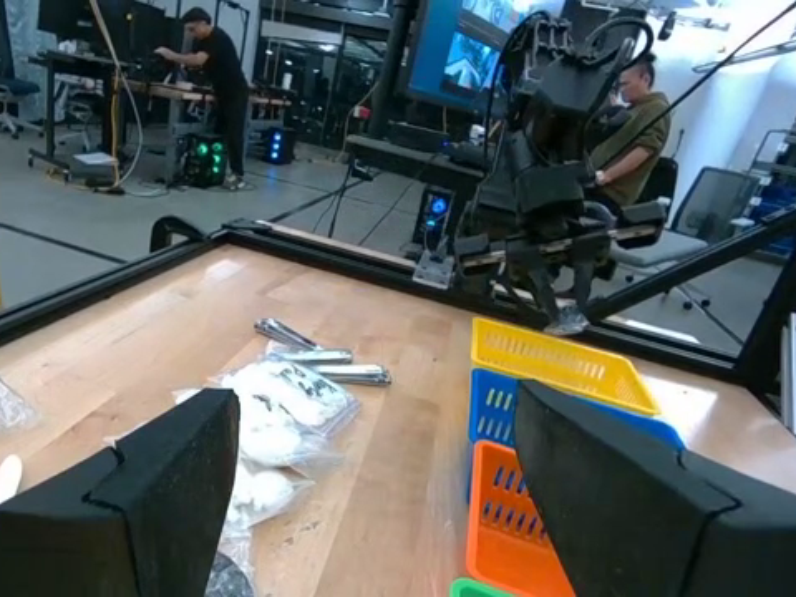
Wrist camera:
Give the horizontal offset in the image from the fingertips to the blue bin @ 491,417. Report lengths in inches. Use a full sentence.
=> Centering the tool tip on the blue bin @ 491,417 calls for a sideways translation of 4.8 inches right.
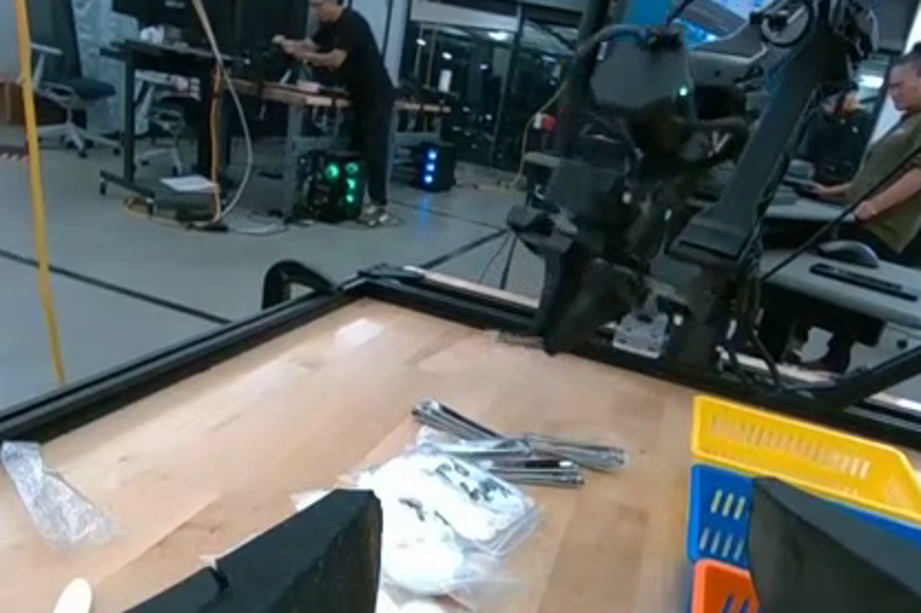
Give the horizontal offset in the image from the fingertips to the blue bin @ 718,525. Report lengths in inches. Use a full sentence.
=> Centering the tool tip on the blue bin @ 718,525 calls for a sideways translation of 4.8 inches right.
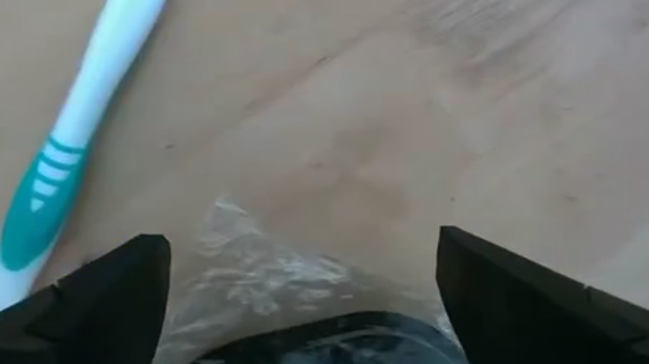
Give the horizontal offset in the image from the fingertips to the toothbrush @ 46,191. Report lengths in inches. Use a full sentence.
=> Centering the tool tip on the toothbrush @ 46,191 calls for a sideways translation of 2.4 inches left.
